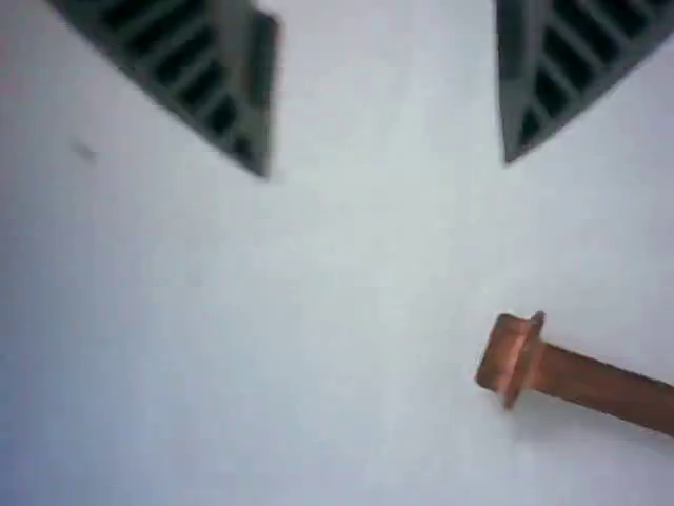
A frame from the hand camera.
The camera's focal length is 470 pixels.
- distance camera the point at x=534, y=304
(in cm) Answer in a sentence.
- The point at x=534, y=304 lies at roughly 24.5 cm from the camera.
